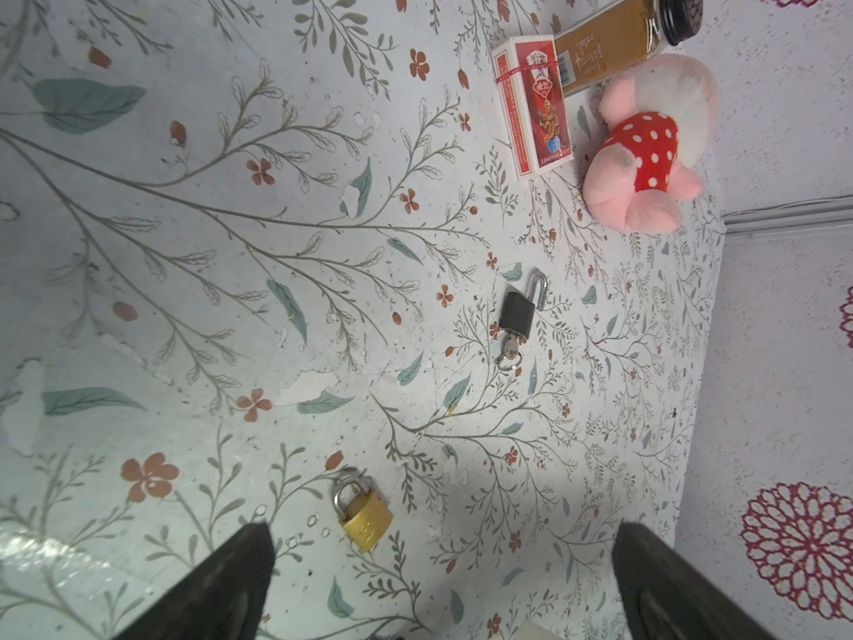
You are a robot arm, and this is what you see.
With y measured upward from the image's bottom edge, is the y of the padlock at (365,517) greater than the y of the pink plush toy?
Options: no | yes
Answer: no
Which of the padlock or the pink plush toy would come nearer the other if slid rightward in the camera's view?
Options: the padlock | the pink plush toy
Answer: the padlock
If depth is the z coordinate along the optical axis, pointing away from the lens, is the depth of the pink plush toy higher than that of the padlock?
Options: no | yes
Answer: yes
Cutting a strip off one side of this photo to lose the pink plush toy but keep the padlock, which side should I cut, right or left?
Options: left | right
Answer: right
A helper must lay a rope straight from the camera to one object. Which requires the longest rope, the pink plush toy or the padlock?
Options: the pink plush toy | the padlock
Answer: the pink plush toy
